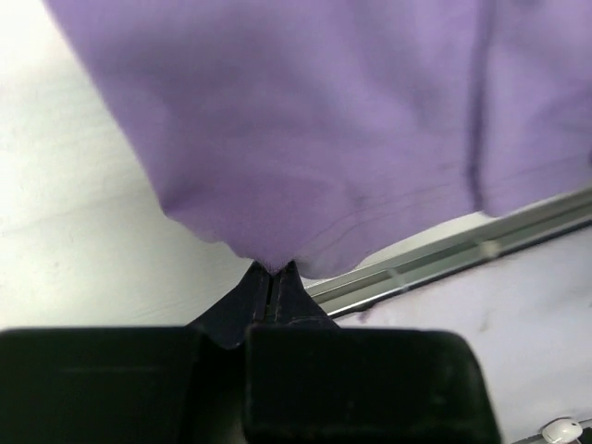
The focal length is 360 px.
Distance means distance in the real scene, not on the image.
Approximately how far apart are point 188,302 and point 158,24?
13.2 centimetres

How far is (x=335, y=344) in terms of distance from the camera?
0.111ft

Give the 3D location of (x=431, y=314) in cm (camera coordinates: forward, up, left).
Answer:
(25.6, -6.3, -10.1)

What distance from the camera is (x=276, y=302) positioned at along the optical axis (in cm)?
9.6

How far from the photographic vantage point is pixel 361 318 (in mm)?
235

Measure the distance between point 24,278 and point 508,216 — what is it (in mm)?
266

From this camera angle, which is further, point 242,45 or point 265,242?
point 265,242

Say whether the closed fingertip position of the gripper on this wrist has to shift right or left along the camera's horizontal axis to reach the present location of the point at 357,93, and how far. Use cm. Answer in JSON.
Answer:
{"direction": "right", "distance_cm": 3.3}

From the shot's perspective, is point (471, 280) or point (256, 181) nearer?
point (256, 181)

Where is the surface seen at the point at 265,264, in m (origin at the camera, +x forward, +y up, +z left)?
(0.133, -0.014, 0.008)

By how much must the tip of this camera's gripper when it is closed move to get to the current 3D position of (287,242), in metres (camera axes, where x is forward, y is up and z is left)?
(0.023, 0.009, -0.005)

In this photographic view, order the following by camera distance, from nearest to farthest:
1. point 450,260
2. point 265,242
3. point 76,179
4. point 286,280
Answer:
1. point 286,280
2. point 76,179
3. point 265,242
4. point 450,260

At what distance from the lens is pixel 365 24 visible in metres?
0.134

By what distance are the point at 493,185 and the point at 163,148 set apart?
0.530ft

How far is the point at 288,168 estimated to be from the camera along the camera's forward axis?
0.160 meters

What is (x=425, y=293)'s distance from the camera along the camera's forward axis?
240 millimetres

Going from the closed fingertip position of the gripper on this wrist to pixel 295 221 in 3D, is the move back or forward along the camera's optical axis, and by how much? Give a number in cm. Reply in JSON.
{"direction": "forward", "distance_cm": 2.1}

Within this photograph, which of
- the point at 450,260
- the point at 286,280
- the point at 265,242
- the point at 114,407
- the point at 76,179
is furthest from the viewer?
the point at 450,260

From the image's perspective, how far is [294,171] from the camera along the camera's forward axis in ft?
0.528

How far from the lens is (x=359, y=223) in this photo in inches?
7.12

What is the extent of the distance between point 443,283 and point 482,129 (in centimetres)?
11.0

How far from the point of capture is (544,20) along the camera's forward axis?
0.148 meters

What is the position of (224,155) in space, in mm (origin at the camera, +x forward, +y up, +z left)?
(151, 29, 27)

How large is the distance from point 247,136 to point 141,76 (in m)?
0.044

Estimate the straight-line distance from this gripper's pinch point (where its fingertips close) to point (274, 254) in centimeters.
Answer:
2.4

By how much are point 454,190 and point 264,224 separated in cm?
9.9

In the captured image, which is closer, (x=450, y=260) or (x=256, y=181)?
(x=256, y=181)
